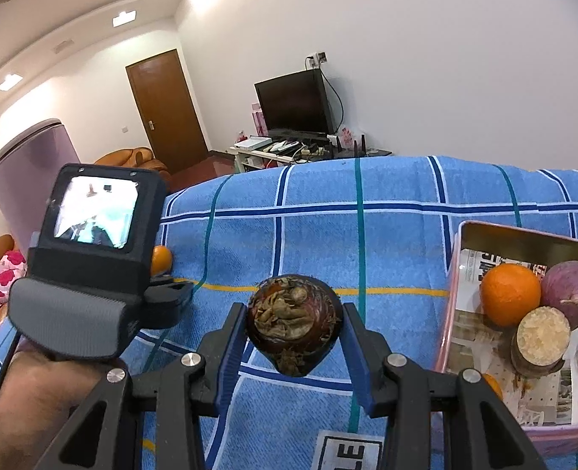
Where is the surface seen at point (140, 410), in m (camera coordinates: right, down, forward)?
(-0.049, 0.057, 0.060)

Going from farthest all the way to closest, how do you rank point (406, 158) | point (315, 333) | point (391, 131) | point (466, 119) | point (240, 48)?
point (240, 48) → point (391, 131) → point (466, 119) → point (406, 158) → point (315, 333)

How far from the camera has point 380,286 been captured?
0.640 ft

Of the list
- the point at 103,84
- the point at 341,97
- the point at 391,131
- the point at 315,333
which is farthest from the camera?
the point at 103,84

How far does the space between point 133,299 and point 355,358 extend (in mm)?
107

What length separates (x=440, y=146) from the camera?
110.6 cm

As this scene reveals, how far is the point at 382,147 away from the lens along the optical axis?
56.57 inches

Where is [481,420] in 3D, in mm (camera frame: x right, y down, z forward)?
(51, 49, 41)

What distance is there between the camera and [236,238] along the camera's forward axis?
0.265m

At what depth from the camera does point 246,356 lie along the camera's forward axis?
0.169m

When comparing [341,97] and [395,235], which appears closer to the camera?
[395,235]

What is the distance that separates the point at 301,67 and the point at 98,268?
1.953 meters

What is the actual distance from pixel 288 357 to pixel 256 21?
246.7 cm

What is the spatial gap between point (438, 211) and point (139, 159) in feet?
12.560

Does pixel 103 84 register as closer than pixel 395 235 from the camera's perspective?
No

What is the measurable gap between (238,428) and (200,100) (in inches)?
171.87

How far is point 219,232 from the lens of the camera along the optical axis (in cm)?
27.3

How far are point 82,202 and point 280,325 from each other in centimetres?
13.1

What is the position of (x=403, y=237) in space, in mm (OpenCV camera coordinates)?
(99, 2, 212)

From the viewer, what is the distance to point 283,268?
238mm

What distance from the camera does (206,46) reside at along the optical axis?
2570 mm

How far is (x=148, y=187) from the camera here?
137 mm
